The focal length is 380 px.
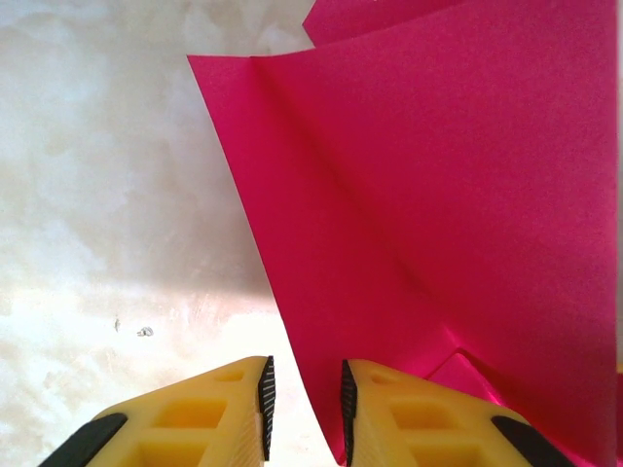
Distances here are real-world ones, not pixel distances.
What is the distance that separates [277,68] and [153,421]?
0.091 m

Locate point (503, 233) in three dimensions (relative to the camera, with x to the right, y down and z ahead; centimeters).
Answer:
(5.8, -0.1, 11.1)

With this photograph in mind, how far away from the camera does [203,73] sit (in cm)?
10.8

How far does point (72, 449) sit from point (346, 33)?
0.108m

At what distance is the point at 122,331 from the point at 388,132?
108mm

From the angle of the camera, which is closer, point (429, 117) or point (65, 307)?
point (429, 117)

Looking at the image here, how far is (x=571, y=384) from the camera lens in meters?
0.114

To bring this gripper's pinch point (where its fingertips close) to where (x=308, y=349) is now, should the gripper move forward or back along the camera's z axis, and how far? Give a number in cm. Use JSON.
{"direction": "forward", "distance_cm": 2.3}

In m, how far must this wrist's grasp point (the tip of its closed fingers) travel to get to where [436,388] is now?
0.032

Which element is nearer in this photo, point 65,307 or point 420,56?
point 420,56

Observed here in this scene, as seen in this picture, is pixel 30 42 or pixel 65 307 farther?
pixel 65 307

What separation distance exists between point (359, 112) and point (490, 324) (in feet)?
0.251

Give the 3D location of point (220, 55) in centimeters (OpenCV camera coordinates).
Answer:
(-2.4, -5.1, 10.7)

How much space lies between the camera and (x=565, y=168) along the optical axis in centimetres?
10.8

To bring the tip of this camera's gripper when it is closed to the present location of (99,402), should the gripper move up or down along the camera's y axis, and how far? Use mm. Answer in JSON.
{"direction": "down", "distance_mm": 26}

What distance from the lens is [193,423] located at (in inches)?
2.85

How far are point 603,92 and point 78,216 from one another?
0.159 meters

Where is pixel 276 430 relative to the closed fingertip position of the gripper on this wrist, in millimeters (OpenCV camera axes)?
(-11, 35, 43)

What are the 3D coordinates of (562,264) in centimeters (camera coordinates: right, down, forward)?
(7.7, 0.8, 11.4)

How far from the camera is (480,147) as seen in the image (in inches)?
4.18

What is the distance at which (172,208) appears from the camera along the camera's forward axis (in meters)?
0.119

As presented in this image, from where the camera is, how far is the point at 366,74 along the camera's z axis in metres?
0.103

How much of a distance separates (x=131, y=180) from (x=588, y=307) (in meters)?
0.146

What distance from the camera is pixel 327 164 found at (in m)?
0.113

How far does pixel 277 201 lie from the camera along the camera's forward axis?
11.4 cm
